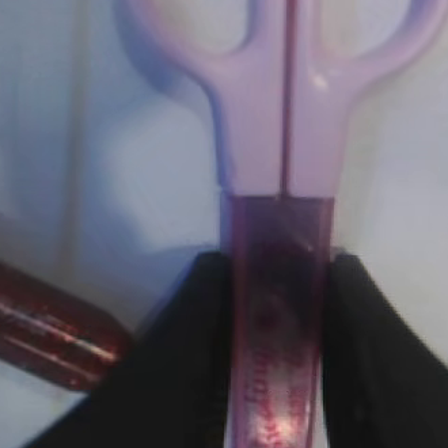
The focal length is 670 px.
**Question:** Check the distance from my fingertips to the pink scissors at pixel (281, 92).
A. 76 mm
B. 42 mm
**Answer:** B

